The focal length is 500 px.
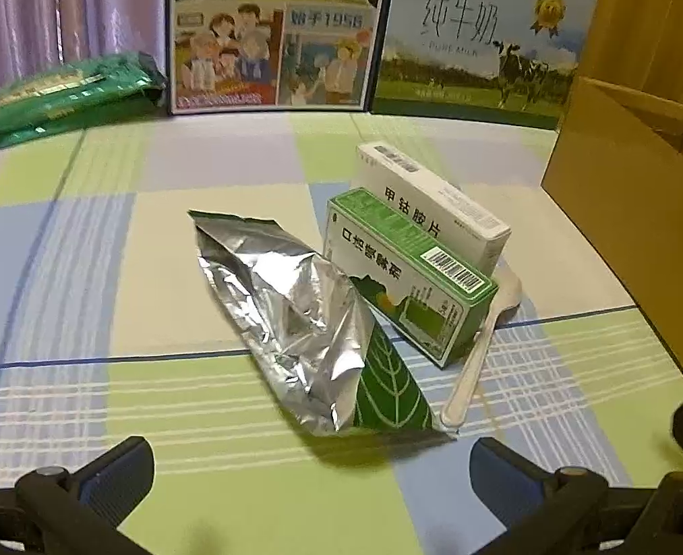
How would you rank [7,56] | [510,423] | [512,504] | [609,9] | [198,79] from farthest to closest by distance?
[7,56]
[609,9]
[198,79]
[510,423]
[512,504]

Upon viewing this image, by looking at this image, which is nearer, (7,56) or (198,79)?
(198,79)

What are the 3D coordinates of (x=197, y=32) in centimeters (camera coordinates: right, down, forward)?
(-13.6, -24.4, 43.9)

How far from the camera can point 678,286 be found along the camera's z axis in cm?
33.0

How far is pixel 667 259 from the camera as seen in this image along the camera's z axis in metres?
0.340

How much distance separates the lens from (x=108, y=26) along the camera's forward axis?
114.2cm

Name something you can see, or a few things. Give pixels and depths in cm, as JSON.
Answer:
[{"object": "white cardboard medicine box", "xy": [430, 210], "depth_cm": 31.2}, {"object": "green cardboard medicine box", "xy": [408, 273], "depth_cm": 28.9}]

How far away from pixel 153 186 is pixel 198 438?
238 mm

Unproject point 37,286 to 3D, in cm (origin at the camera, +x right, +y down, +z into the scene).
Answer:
(-20.4, 0.3, 29.6)

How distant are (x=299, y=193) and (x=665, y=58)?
82.8 centimetres

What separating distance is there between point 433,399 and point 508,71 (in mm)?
443

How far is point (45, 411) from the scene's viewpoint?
9.16 inches

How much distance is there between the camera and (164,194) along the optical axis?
39.0 cm

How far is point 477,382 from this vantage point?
0.975ft

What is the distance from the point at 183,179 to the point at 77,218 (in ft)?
0.319

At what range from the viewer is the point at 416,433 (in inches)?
10.34

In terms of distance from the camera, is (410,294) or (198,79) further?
(198,79)

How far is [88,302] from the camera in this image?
0.295m
